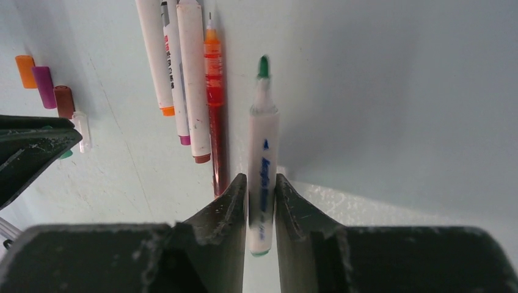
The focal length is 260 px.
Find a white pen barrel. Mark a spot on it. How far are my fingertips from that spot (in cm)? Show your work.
Where the fingertips would meet: at (259, 178), depth ≈ 14.9 cm
White pen barrel: at (187, 11), depth ≈ 13.3 cm
Ahead = object depth - fingertip depth = 13.3 - 14.9 = -1.6 cm
Right of the fingertips ≈ -3.7 cm
Down from the fingertips ≈ -8.7 cm
Straight-line distance = √(ahead² + right² + down²) = √((-1.6)² + (-3.7)² + (-8.7)²) = 9.6 cm
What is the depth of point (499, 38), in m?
0.087
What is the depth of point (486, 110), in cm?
9.5
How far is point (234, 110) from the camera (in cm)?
15.3
